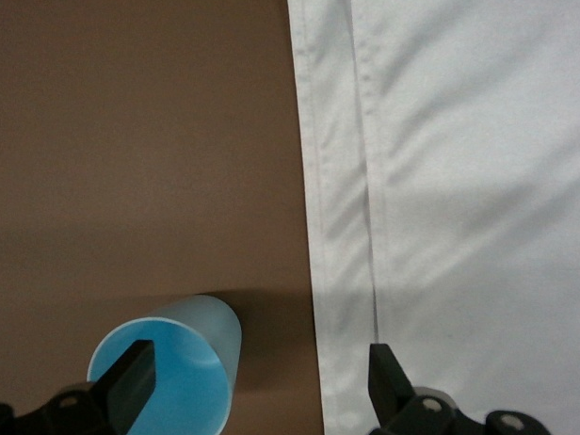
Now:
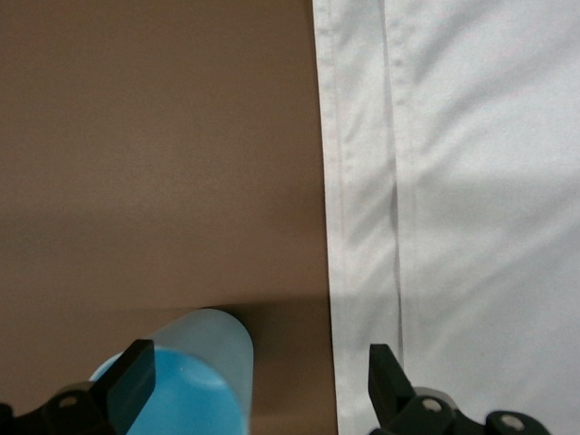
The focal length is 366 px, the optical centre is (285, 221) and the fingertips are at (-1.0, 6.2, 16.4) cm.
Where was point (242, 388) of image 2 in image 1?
[231, 365]
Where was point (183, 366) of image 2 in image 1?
[177, 346]
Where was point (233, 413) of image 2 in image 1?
[223, 389]
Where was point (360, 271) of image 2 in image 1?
[338, 263]
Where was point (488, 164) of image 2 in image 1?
[448, 165]
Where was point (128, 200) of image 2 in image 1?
[131, 203]
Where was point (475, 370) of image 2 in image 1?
[443, 350]
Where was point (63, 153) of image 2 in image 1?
[73, 162]
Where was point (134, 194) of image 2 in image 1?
[136, 198]
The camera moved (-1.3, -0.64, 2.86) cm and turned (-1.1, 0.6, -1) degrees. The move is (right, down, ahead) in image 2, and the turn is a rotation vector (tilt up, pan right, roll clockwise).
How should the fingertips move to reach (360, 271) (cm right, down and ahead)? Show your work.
Same point in image 1: (338, 263)
Lens distortion: small
With the camera's turn undone = (338, 263) rotated by (1.1, -0.6, 1) degrees = (333, 257)
Disparity in x = 333 - 360 = -27 px
Pixels from centre = 333 - 285 = 48 px
Depth = (focal length * move right - pixels from centre * move ahead) / disparity = (366 * (-1.3) - 48 * 2.86) / (-27) = (-475.8 - 137.28) / (-27) = -613.08 / (-27) = 22.7 cm
Right of the camera = (x - centre x) * depth / focal length = (360 - 285) * 22.7 / 366 = 4.7 cm
Down from the camera = (y - centre y) * depth / focal length = (271 - 221) * 22.7 / 366 = 3.1 cm
Offset = (right, down, depth) - fingertips = (4.7, 3.1, 22.7) - (-1.0, 6.2, 16.4) = (5.7, -3.1, 6.3) cm
Would closing now pinch that exact spot? no
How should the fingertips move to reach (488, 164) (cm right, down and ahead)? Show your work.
Same point in image 1: (448, 165)
Lens distortion: small
With the camera's turn undone = (448, 165) rotated by (1.1, -0.6, 1) degrees = (445, 161)
Disparity in x = 445 - 488 = -43 px
Pixels from centre = 445 - 285 = 160 px
Depth = (focal length * move right - pixels from centre * move ahead) / disparity = (366 * (-1.3) - 160 * 2.86) / (-43) = (-475.8 - 457.6) / (-43) = -933.4 / (-43) = 21.7 cm
Right of the camera = (x - centre x) * depth / focal length = (488 - 285) * 21.7 / 366 = 12.0 cm
Down from the camera = (y - centre y) * depth / focal length = (164 - 221) * 21.7 / 366 = -3.4 cm
Offset = (right, down, depth) - fingertips = (12.0, -3.4, 21.7) - (-1.0, 6.2, 16.4) = (13.0, -9.6, 5.3) cm
Would closing now pinch that exact spot? no
